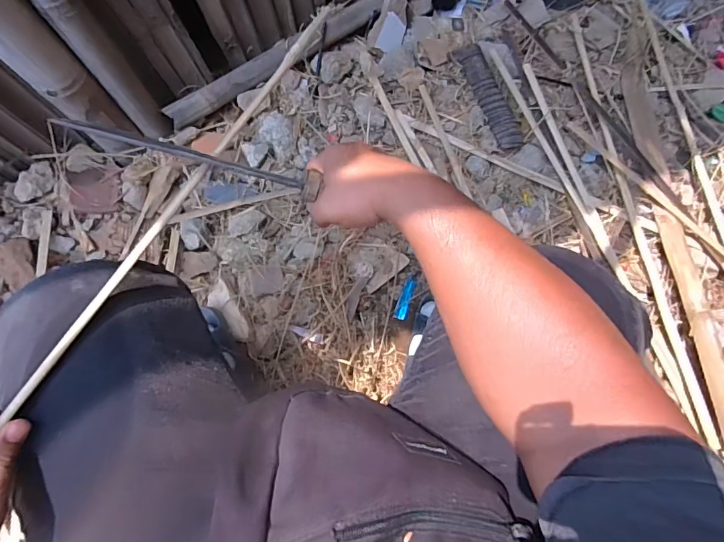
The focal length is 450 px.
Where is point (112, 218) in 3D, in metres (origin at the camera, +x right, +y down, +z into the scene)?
(-0.427, -0.092, 0.751)

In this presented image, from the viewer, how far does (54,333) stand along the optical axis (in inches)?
13.90

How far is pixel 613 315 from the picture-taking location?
383 mm

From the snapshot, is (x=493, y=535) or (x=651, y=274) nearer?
(x=493, y=535)

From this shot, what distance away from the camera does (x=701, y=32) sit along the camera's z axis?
2.715ft

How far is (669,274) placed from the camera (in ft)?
2.394

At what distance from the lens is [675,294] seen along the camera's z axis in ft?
2.380

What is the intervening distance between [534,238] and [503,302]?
530mm

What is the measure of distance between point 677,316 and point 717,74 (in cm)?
45.8

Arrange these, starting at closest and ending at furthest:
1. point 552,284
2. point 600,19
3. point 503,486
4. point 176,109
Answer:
1. point 552,284
2. point 503,486
3. point 176,109
4. point 600,19

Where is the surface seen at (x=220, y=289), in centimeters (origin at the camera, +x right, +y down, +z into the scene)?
(-23.7, 2.7, 74.8)

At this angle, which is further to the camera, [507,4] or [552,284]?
[507,4]

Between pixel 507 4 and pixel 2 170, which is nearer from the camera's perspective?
pixel 2 170

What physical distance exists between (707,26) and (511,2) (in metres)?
0.366

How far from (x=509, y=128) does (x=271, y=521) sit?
724 mm

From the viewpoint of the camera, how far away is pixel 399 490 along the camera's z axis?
0.274 metres

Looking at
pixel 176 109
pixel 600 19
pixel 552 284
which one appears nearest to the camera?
pixel 552 284

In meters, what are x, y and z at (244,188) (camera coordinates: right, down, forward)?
(-0.205, -0.146, 0.760)

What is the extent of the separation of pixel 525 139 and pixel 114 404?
2.406ft

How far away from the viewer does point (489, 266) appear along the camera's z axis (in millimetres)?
308

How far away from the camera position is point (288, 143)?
2.554 ft

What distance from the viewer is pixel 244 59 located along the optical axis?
0.767 m

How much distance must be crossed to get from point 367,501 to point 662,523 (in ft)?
0.461
